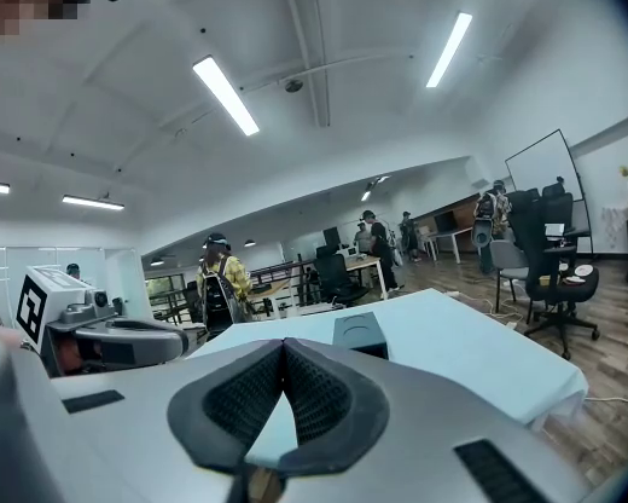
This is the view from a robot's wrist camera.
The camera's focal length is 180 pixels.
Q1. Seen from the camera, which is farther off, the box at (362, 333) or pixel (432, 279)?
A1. pixel (432, 279)

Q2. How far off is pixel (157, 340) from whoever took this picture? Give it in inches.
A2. 4.5 in

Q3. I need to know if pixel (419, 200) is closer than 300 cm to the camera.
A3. no

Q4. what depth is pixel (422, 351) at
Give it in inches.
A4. 18.1 in

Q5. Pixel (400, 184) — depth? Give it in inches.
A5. 207.6 in

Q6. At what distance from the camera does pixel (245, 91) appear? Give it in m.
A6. 2.099 m

